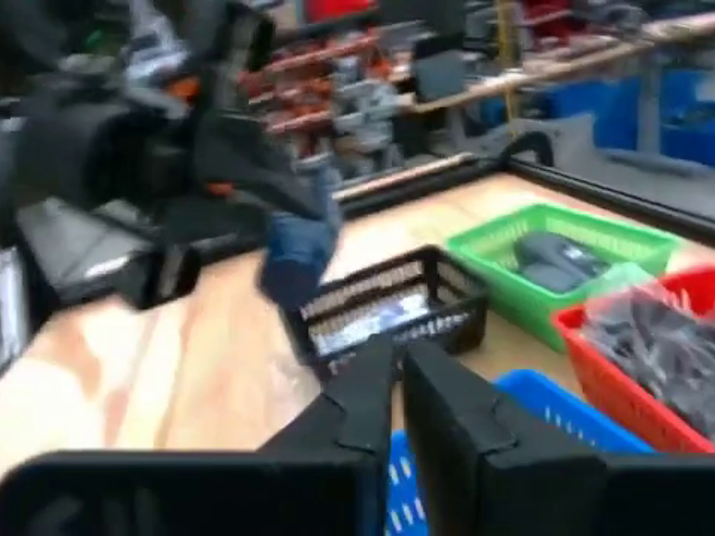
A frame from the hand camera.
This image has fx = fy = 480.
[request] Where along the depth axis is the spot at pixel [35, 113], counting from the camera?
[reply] Estimated at 21 cm.
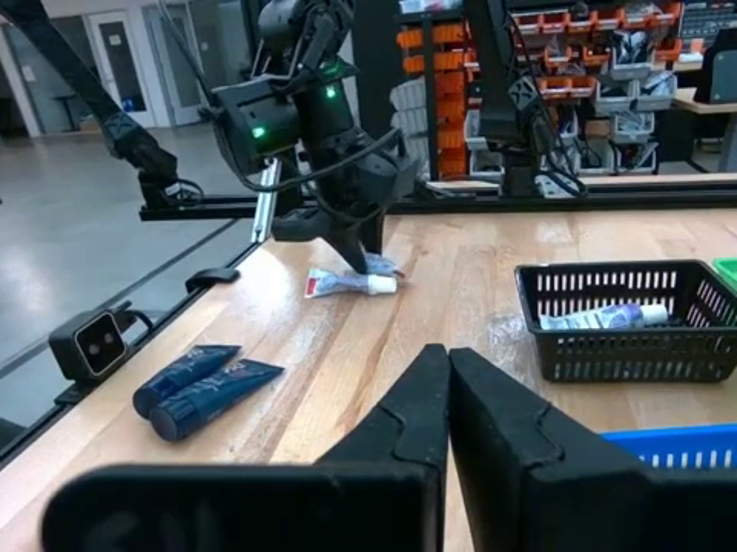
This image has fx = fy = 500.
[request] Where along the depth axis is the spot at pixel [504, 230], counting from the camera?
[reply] Estimated at 66 cm.
